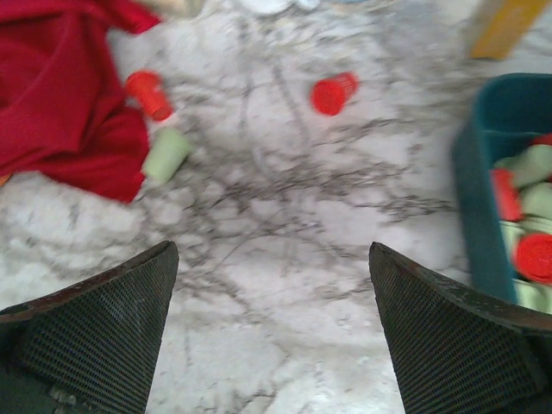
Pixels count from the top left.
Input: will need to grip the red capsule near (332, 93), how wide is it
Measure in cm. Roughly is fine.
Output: about 3 cm
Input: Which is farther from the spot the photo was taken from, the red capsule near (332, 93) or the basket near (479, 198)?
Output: the red capsule
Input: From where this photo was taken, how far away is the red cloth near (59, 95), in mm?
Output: about 260 mm
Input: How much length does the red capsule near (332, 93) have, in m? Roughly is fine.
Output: about 0.05 m
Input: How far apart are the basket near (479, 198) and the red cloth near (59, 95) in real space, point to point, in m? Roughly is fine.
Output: about 0.33 m
